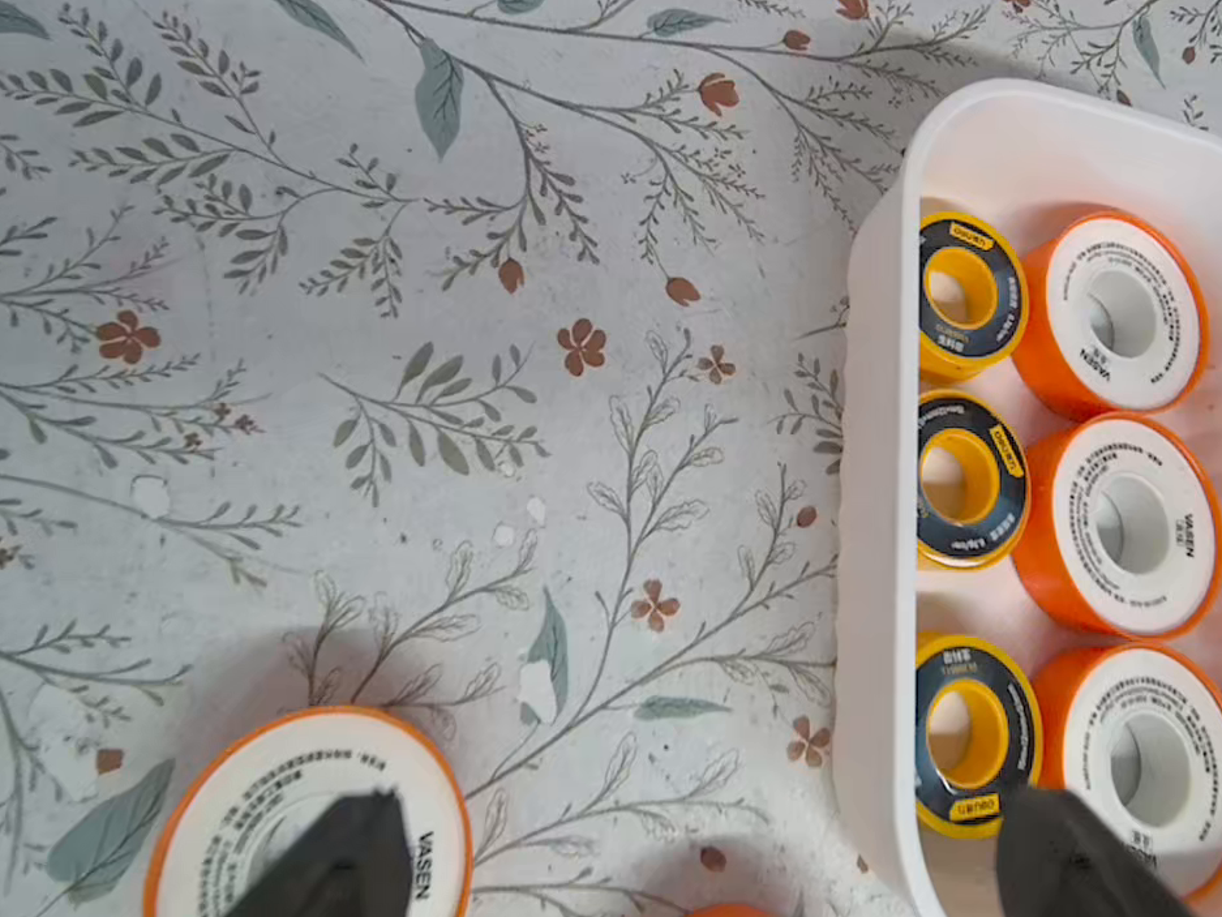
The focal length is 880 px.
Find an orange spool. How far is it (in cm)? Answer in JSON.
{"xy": [1114, 337], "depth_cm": 33.8}
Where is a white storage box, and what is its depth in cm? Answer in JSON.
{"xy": [1027, 151], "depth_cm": 30.4}
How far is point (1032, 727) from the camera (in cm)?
27.4
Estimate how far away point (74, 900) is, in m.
0.210
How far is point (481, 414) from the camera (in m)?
0.268
